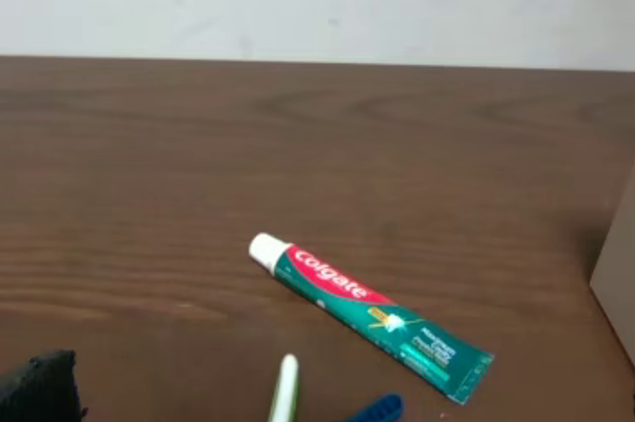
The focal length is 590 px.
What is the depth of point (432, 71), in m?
0.603
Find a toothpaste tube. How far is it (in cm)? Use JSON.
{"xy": [417, 341], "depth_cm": 29.1}
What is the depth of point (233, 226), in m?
0.380
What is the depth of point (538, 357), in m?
0.302
